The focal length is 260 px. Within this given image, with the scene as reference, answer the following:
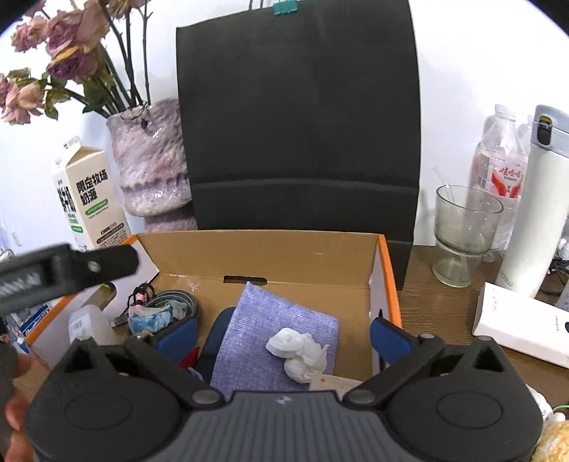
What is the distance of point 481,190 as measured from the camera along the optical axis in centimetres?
27.5

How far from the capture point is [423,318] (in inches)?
9.79

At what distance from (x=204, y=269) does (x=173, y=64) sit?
1.078 ft

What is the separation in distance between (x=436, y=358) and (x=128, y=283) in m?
0.35

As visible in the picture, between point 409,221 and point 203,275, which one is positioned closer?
point 409,221

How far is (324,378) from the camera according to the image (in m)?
0.17

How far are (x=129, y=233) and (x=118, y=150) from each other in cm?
13.5

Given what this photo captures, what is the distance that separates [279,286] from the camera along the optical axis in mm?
316

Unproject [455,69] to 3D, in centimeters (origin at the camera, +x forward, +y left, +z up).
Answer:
(22.6, -22.3, 24.5)

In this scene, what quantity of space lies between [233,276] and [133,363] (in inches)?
10.42

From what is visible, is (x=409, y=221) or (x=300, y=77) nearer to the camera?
(x=300, y=77)

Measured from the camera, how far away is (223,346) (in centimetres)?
19.0

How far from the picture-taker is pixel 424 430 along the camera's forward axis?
0.04m

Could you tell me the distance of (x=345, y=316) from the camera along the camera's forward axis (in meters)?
0.26

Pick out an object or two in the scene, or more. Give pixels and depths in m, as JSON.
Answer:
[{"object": "purple cloth", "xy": [263, 337], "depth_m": 0.211}]

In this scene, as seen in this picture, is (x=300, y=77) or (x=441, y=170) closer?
(x=300, y=77)

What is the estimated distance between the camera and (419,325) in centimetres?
24.3

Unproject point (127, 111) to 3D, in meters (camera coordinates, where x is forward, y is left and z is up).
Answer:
(0.243, 0.190, 0.174)
